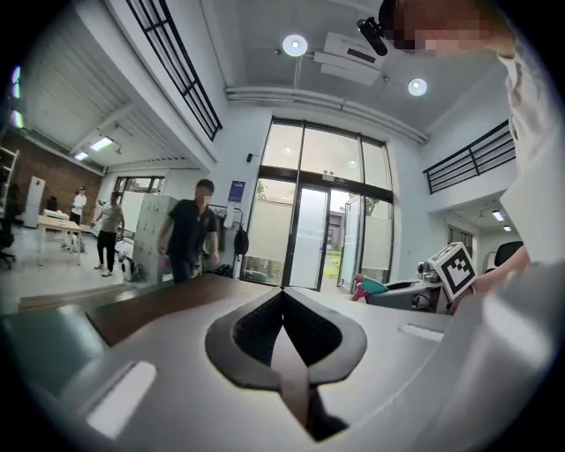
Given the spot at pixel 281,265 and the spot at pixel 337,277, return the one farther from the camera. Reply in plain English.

The spot at pixel 337,277.

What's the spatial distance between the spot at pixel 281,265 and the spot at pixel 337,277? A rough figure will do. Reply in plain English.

The distance is about 1.6 metres.

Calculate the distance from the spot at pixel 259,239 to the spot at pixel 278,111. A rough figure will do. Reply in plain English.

Around 3.4 metres, point to point.

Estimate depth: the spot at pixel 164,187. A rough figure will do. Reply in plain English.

2.6 metres.

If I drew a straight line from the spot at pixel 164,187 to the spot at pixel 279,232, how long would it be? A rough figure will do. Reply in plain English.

~3.0 metres

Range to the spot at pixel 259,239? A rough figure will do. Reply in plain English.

Estimated at 2.8 metres.

